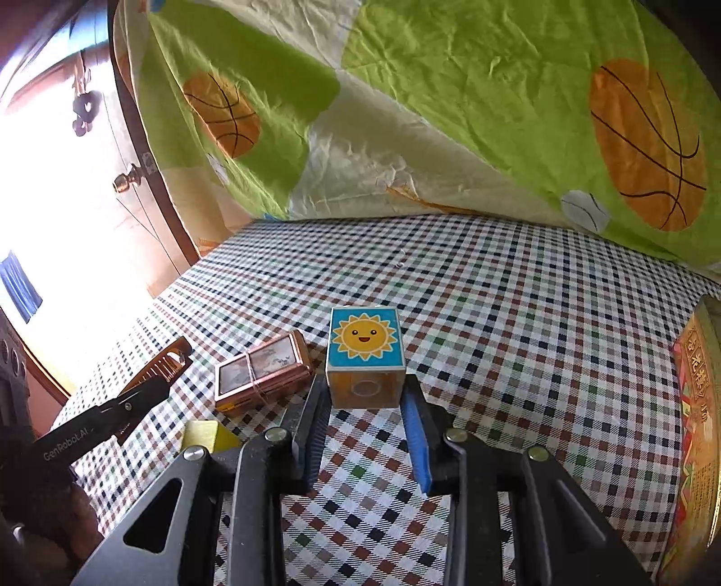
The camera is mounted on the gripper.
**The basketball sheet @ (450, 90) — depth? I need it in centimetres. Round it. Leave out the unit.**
18

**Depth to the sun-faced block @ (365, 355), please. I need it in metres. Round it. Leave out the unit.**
0.11

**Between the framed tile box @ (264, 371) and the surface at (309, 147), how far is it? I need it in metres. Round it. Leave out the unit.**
0.27

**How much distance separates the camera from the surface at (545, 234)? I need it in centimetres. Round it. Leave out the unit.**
24

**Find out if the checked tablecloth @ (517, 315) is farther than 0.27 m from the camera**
Nope.

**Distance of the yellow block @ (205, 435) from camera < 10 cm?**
Nope.

